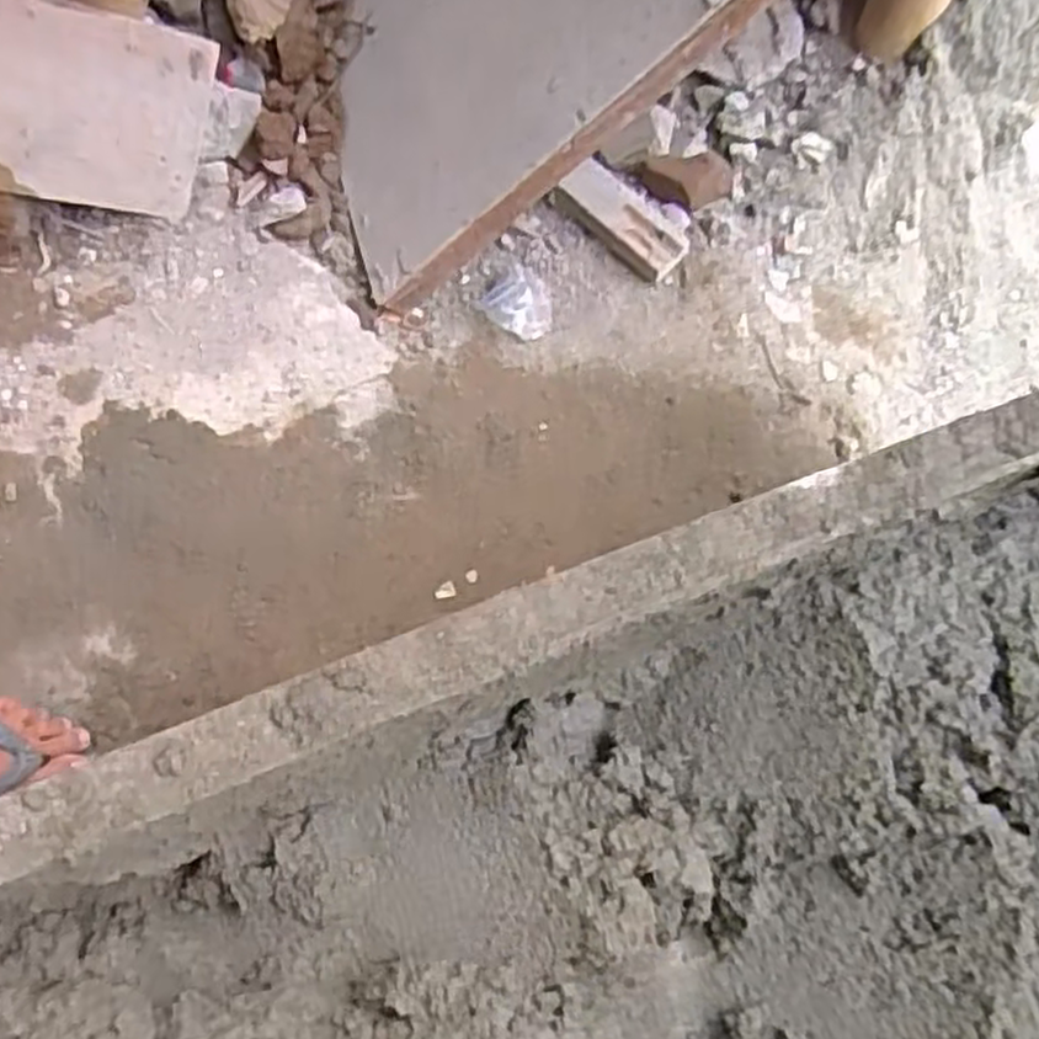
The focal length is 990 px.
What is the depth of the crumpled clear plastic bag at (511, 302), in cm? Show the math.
Opposite edges: (496, 280), (548, 332)
True span: about 8.6 cm
Span in the image = sqrt((548 - 496)^2 + (332 - 280)^2) = 74 px
Distance from the camera = focal length * true span / span in the image = 990 * 8.6 / 74 = 115.1 cm
